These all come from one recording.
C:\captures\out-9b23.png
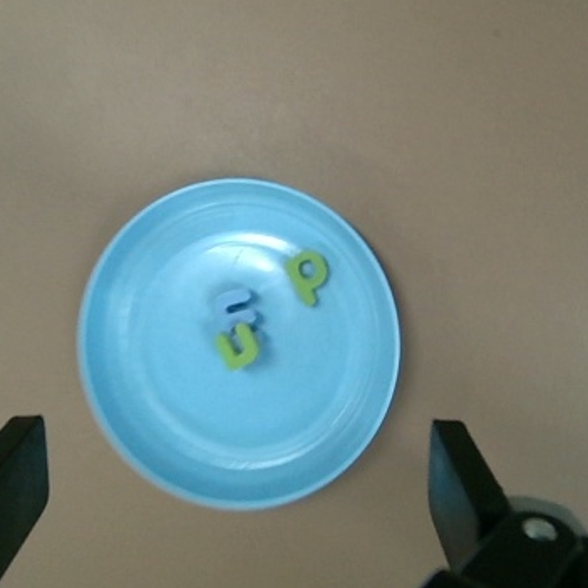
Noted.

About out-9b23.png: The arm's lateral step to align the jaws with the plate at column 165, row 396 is 6.4 cm to the left.
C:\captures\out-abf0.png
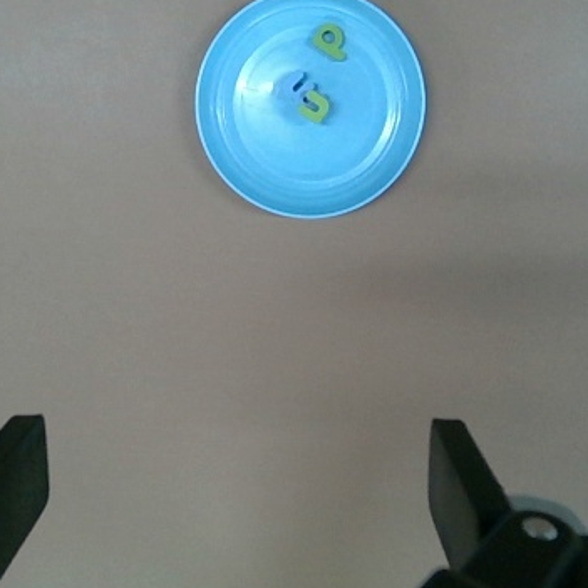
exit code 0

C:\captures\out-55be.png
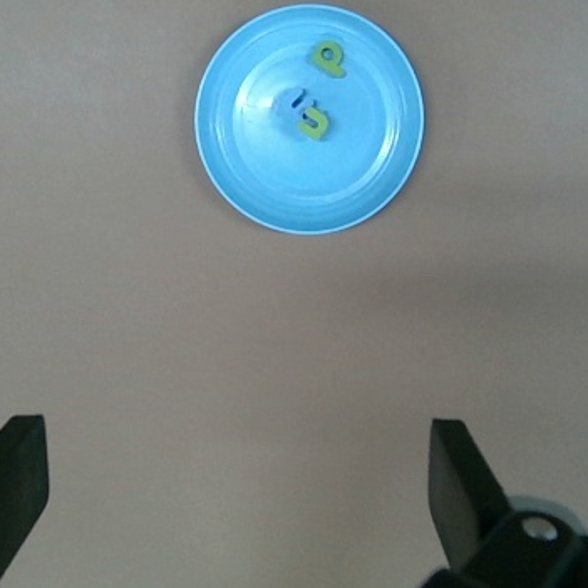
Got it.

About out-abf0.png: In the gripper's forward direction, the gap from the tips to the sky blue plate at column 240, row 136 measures 43.4 cm.
